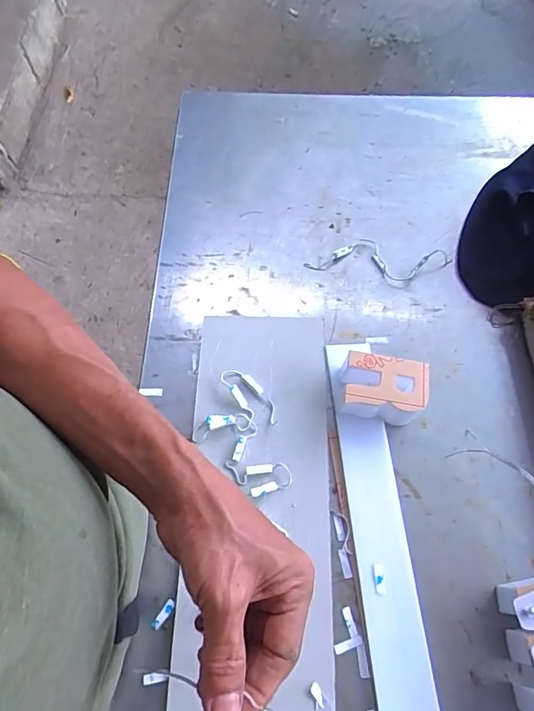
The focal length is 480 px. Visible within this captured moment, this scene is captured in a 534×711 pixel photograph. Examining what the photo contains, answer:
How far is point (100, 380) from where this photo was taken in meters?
0.304

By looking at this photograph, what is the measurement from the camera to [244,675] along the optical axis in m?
0.256

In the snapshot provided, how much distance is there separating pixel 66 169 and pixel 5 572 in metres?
1.701

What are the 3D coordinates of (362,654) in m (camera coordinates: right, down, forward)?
(0.082, 0.258, 0.414)

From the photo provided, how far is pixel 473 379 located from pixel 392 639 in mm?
272

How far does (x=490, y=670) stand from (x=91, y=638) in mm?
345

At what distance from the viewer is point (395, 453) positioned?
48.9 centimetres

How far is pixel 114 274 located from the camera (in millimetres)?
1498

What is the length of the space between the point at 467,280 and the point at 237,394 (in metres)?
0.309

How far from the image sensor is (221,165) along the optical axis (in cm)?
65.7

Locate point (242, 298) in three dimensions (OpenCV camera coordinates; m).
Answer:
(-0.029, -0.067, 0.567)

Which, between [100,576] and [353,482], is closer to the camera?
[100,576]

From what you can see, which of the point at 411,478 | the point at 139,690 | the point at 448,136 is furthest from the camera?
the point at 448,136

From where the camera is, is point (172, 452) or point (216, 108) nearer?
point (172, 452)

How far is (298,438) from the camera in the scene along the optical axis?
491 millimetres

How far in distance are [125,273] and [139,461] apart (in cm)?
129.5

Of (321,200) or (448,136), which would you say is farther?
(448,136)

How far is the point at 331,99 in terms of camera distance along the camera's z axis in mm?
712

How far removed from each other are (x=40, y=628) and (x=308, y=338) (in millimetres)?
380

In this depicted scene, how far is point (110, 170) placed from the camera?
167.6cm

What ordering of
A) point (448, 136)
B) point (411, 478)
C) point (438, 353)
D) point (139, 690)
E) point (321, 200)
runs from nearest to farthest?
1. point (139, 690)
2. point (411, 478)
3. point (438, 353)
4. point (321, 200)
5. point (448, 136)

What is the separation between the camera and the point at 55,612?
0.240 metres

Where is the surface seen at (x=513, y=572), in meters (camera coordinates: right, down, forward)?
(0.229, 0.202, 0.448)
